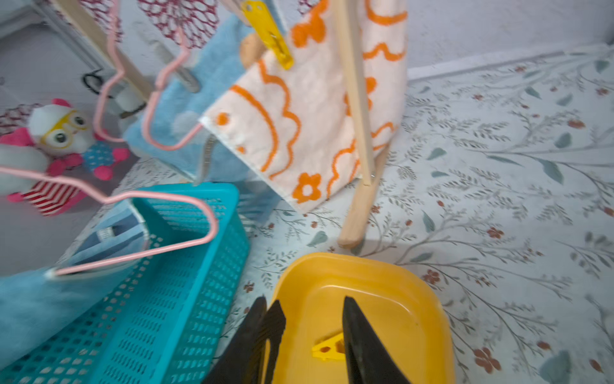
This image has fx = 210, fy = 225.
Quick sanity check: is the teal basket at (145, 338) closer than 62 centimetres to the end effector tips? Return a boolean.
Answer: true
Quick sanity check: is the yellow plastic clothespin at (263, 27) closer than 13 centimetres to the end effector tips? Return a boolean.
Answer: false
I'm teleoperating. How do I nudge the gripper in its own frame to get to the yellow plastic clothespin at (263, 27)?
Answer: 3.7 centimetres to the left, 12.0 centimetres up, 15.5 centimetres forward
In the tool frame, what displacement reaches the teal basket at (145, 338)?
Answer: 24.2 centimetres to the left, 24.6 centimetres down, 13.1 centimetres forward
